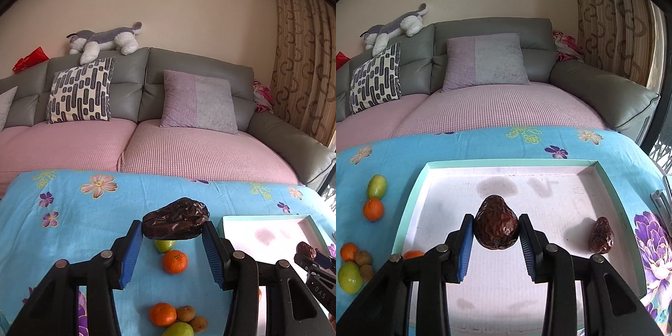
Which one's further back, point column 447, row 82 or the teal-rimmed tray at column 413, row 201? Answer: Point column 447, row 82
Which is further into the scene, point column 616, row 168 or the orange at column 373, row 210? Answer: Point column 616, row 168
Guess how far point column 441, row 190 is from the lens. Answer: Approximately 227 millimeters
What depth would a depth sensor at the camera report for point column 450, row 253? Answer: Approximately 70 millimeters
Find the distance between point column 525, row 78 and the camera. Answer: Approximately 650 millimeters
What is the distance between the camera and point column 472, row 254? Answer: Approximately 159 millimeters
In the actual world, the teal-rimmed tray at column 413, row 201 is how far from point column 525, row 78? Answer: Approximately 692 millimeters
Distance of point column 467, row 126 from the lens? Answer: Approximately 400 millimeters
